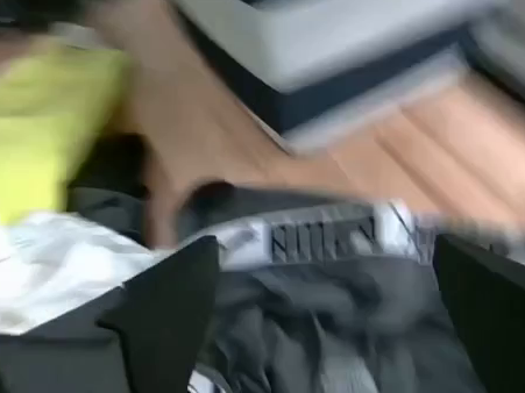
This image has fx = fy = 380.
Find the gripper displacement, left-right and up-down in the camera view, that aligns it with the white garment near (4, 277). Use centimeters.

17.8 centimeters left, then 6.9 centimeters down

how far ahead of the gripper tips is the white garment along its axis
Use centimeters.

roughly 8.5 centimeters

